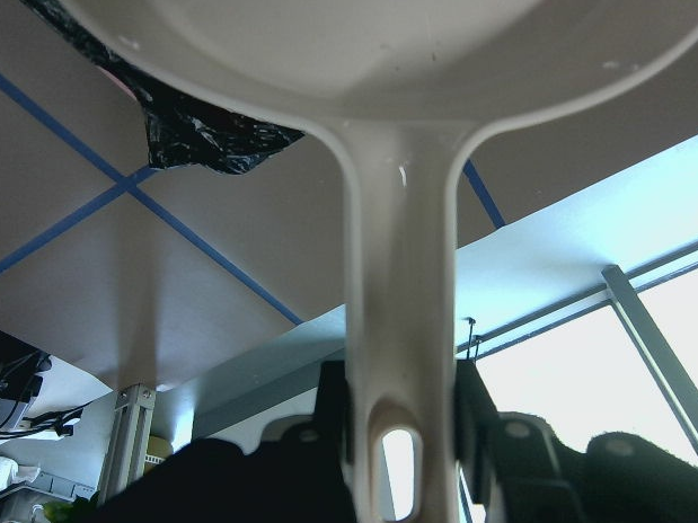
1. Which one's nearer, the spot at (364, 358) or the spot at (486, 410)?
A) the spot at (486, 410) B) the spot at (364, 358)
A
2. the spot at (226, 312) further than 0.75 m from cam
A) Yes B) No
B
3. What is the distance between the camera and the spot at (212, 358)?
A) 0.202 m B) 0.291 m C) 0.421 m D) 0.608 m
D
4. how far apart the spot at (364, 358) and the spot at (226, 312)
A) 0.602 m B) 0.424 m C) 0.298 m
B
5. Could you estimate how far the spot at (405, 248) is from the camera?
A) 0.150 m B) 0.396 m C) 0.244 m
A
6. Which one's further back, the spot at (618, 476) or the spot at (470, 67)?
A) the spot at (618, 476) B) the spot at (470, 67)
B
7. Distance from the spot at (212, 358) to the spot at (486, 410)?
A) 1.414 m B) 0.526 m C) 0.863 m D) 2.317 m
B
